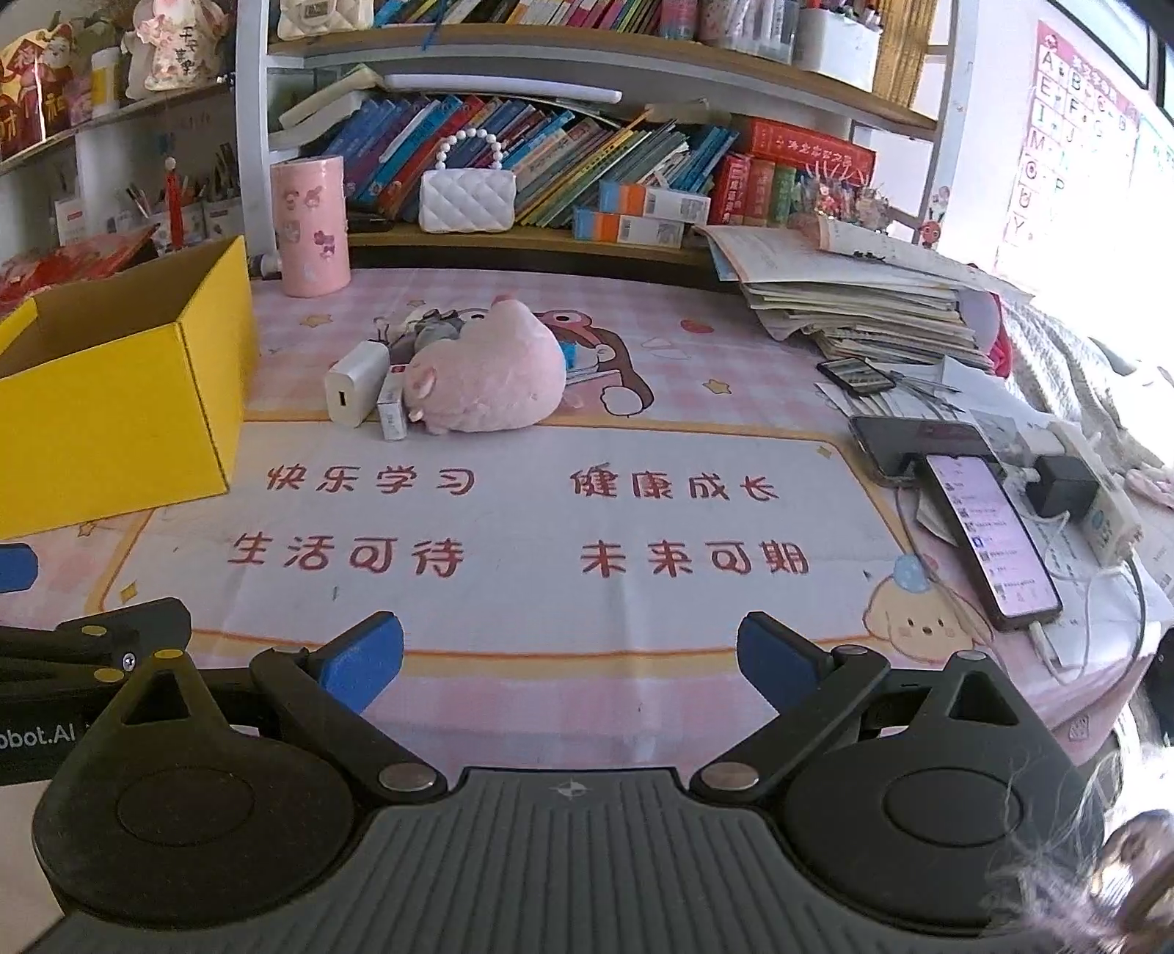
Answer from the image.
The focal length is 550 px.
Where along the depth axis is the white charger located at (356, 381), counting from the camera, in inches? 14 in.
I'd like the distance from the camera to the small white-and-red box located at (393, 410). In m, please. 0.34 m.
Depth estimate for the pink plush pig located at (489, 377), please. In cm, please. 33 cm.
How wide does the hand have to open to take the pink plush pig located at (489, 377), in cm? 7 cm.
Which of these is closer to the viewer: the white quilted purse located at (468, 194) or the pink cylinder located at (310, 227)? The pink cylinder.
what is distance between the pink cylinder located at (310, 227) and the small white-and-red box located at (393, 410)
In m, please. 0.34 m.
